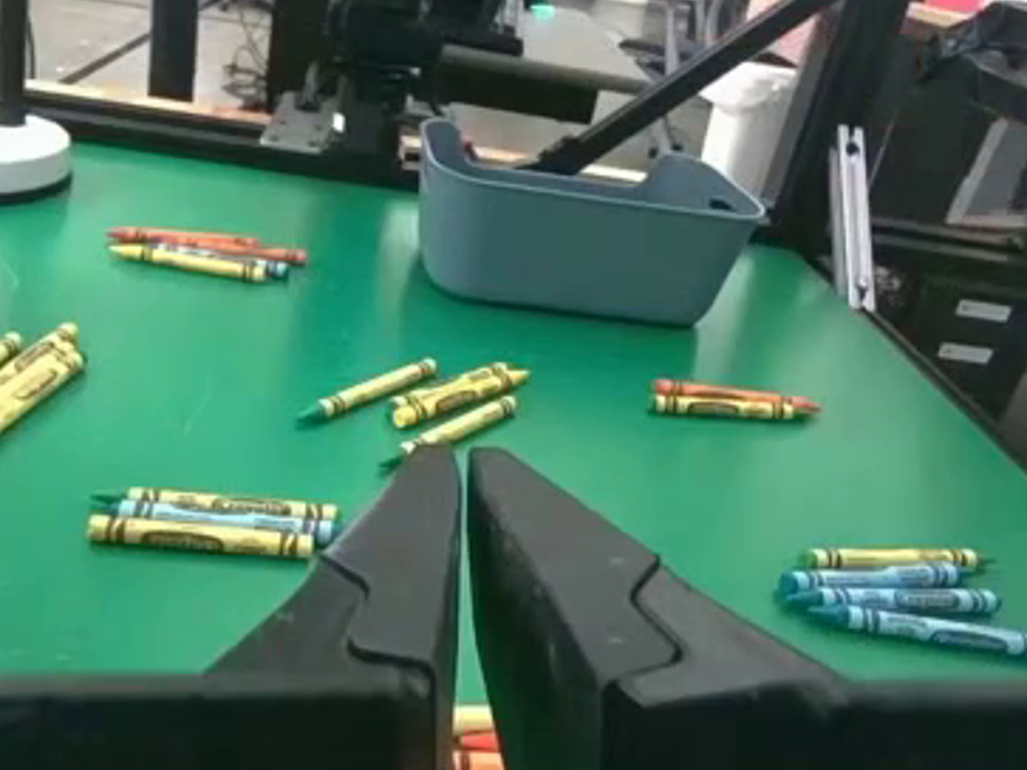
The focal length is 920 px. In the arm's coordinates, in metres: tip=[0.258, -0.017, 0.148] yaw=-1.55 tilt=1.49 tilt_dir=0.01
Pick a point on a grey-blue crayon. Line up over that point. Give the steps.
Grey-blue crayon: at (903, 576)
Spot straight below the gripper: below the picture
Error right in the picture: about 0.224 m
Error up in the picture: about 0.199 m
Picture right, in the arm's axes = (cos(yaw), sin(yaw)) = (cos(-1.55), sin(-1.55)) = (0.021, -1.000)
Picture up, in the arm's axes = (-sin(yaw), cos(yaw)) = (1.000, 0.021)
Move = error right * picture right + error up * picture up = 0.224 * (0.021, -1.000) + 0.199 * (1.000, 0.021) = (0.204, -0.220) m
Goal = tip + move = (0.258, -0.017) + (0.204, -0.220) = (0.462, -0.237) m
Distance to move = sqrt(0.204^2 + (-0.220)^2) = 0.300 m
Lined up already (within 0.02 m)? 0.300 >= 0.02, so no
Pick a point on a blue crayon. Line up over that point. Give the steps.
Blue crayon: at (929, 629)
Spot straight below the gripper: below the picture
Error right in the picture: about 0.221 m
Error up in the picture: about 0.170 m
Picture right, in the arm's axes = (cos(yaw), sin(yaw)) = (cos(-1.55), sin(-1.55)) = (0.021, -1.000)
Picture up, in the arm's axes = (-sin(yaw), cos(yaw)) = (1.000, 0.021)
Move = error right * picture right + error up * picture up = 0.221 * (0.021, -1.000) + 0.170 * (1.000, 0.021) = (0.175, -0.217) m
Goal = tip + move = (0.258, -0.017) + (0.175, -0.217) = (0.433, -0.234) m
Distance to move = sqrt(0.175^2 + (-0.217)^2) = 0.279 m
Lined up already (within 0.02 m)? 0.279 >= 0.02, so no
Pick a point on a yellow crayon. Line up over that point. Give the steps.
Yellow crayon: at (7, 346)
Spot straight below the gripper: below the picture
Error right in the picture: about -0.161 m
Error up in the picture: about 0.282 m
Picture right, in the arm's axes = (cos(yaw), sin(yaw)) = (cos(-1.55), sin(-1.55)) = (0.021, -1.000)
Picture up, in the arm's axes = (-sin(yaw), cos(yaw)) = (1.000, 0.021)
Move = error right * picture right + error up * picture up = -0.161 * (0.021, -1.000) + 0.282 * (1.000, 0.021) = (0.279, 0.167) m
Goal = tip + move = (0.258, -0.017) + (0.279, 0.167) = (0.537, 0.150) m
Distance to move = sqrt(0.279^2 + 0.167^2) = 0.325 m
Lined up already (within 0.02 m)? 0.325 >= 0.02, so no
